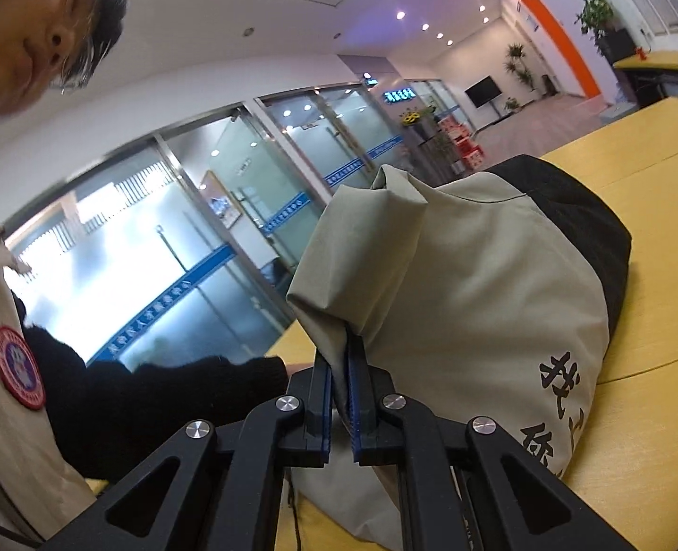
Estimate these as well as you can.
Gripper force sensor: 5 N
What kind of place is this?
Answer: It looks like an indoor office or service lobby with glass-walled rooms.
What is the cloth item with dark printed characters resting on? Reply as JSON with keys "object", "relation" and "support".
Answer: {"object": "cloth item with dark printed characters", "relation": "on", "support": "yellow table"}
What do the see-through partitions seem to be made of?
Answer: They seem to be made of glass with metal frames.
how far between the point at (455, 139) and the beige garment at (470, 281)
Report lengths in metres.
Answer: Around 4.75 m.
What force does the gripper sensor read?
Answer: The gripper force sensor reads 5 N.
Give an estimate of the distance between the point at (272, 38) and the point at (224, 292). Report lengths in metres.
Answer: About 2.92 m.
